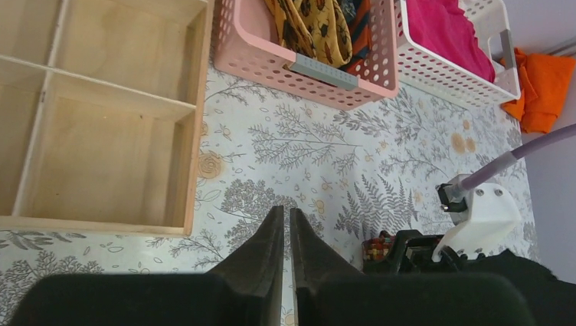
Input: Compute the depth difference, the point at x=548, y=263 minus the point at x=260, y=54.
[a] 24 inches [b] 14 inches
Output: [b] 14 inches
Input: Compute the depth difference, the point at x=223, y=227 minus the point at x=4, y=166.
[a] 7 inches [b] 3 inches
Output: [b] 3 inches
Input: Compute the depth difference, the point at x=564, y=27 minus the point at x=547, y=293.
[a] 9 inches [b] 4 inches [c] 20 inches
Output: [c] 20 inches
